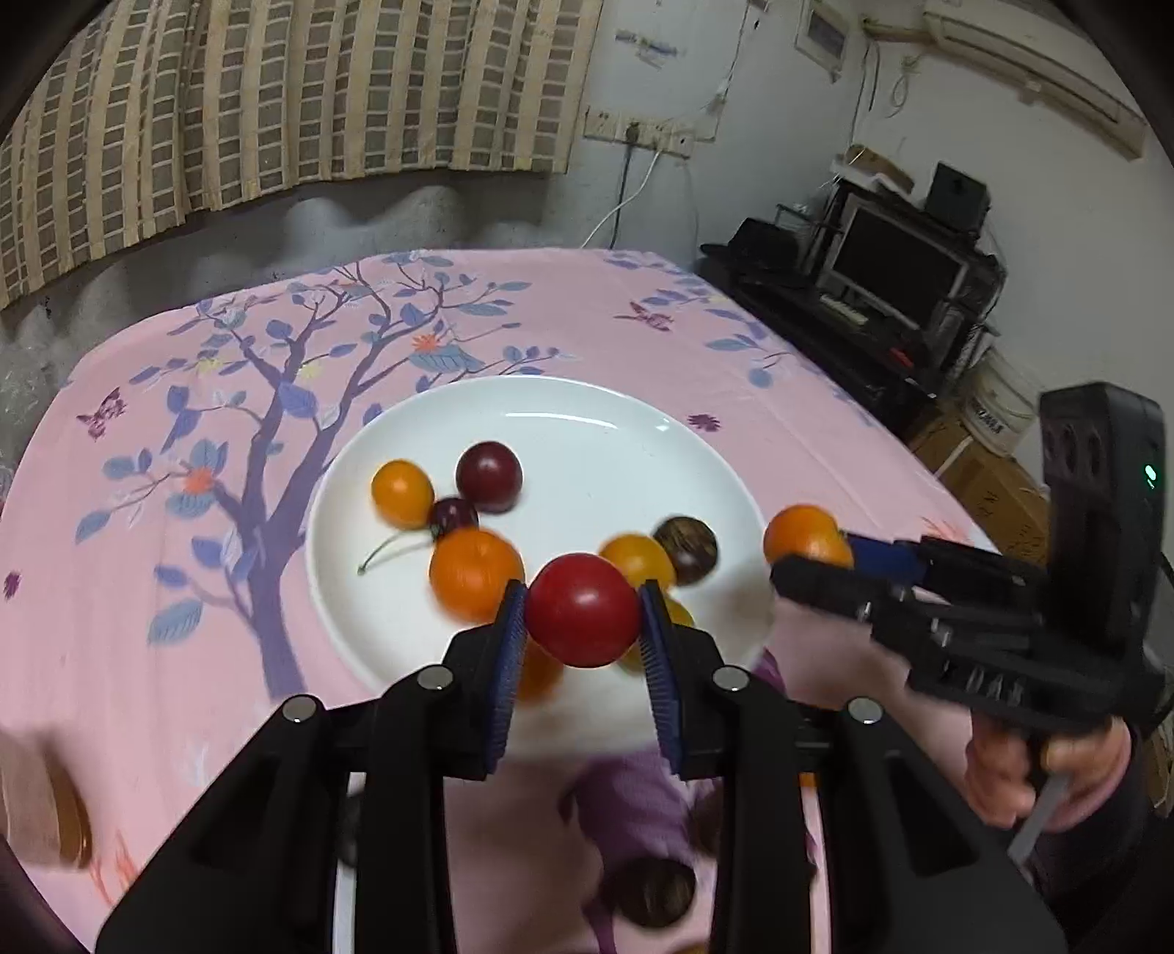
(1) Left or right: which way does the brown wrinkled fruit at <687, 550> travel to reach the cherry in this shot?
Solution: left
(2) To get to the brown wrinkled fruit at <687, 550>, must the dark plum move right or left in the picture?
Solution: right
(3) Does the dark plum measure less than 7 centimetres in width?
Solution: yes
(4) How do I get the dark plum at <489, 476> to the location of the red tomato at <582, 610>? Answer in camera directions: left/right, up/down, forward/back.
Solution: right: 5.0 centimetres, down: 3.6 centimetres, back: 13.3 centimetres
